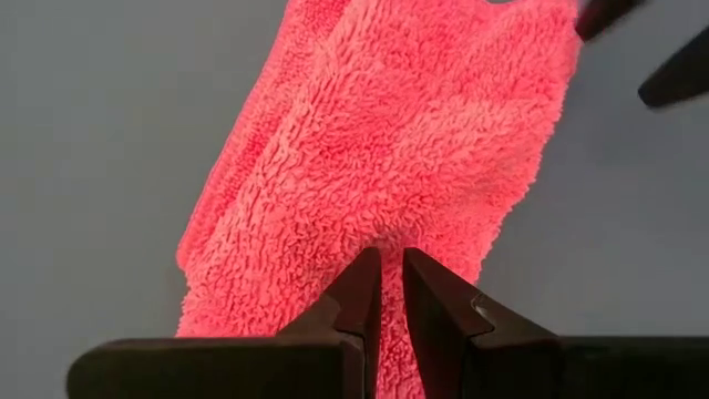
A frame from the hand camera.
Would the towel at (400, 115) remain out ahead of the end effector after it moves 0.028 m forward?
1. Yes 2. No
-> 2
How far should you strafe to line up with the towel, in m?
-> Right by 0.003 m
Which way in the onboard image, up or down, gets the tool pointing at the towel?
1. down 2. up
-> 2
